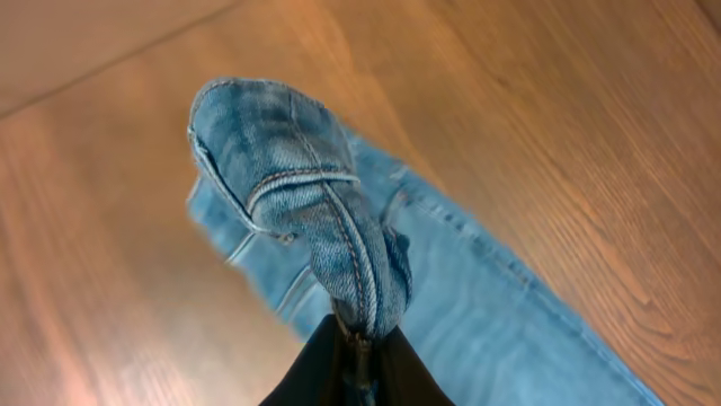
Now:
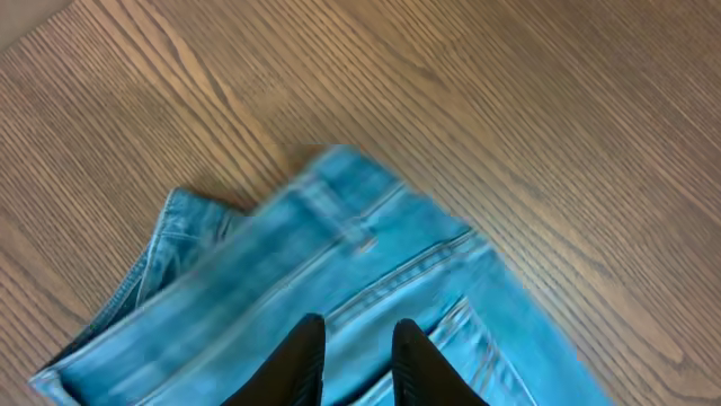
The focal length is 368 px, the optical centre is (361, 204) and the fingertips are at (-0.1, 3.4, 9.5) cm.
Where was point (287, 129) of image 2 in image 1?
[402, 101]
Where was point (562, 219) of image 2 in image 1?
[580, 194]
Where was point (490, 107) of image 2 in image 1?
[541, 111]
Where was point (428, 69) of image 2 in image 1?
[503, 78]
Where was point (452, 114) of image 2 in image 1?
[514, 110]
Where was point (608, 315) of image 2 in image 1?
[602, 264]
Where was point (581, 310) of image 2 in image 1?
[585, 258]
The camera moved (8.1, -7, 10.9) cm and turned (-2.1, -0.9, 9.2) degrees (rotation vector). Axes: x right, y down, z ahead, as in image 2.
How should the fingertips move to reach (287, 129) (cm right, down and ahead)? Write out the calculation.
Match in image 1: (402, 101)
Lens distortion: small
Without the rotation = (402, 101) rotated by (2.1, 0.9, -9.2) degrees = (390, 80)
Shift in x = 390 − 287 = 103 px
Pixels from centre = 390 − 361 = 29 px
Depth = (focal length × move right − pixels from centre × move ahead) ÷ shift = (368 × 8.1 − 29 × 10.9) ÷ 103 = (2980.8 − 316.1) ÷ 103 = 2664.7 ÷ 103 = 25.9 cm
Right of the camera = (x − centre x) × depth ÷ focal length = (287 − 361) × 25.9 ÷ 368 = -5.2 cm
Down from the camera = (y − centre y) × depth ÷ focal length = (129 − 204) × 25.9 ÷ 368 = -5.3 cm
Offset = (right, down, depth) − fingertips = (-5.2, -5.3, 25.9) − (-0.1, 3.4, 9.5) = (-5.1, -8.7, 16.4) cm
Between the fingers? no
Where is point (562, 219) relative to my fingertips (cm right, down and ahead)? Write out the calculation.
Match in image 1: (580, 194)
Lens distortion: small
Without the rotation = (580, 194) rotated by (2.1, 0.9, -9.2) degrees = (583, 145)
Shift in y = 145 − 219 = -74 px
Pixels from centre = 145 − 204 = -59 px
Depth = (focal length × move down − pixels from centre × move ahead) ÷ shift = (368 × (-7) − (-59) × 10.9) ÷ (-74) = (-2576 − (-643.1)) ÷ (-74) = -1932.9 ÷ (-74) = 26.1 cm
Right of the camera ≈ 14.4 cm
Down from the camera ≈ 1.1 cm
Offset = (right, down, depth) − fingertips = (14.4, 1.1, 26.1) − (-0.1, 3.4, 9.5) = (14.5, -2.3, 16.6) cm
Between the fingers? no
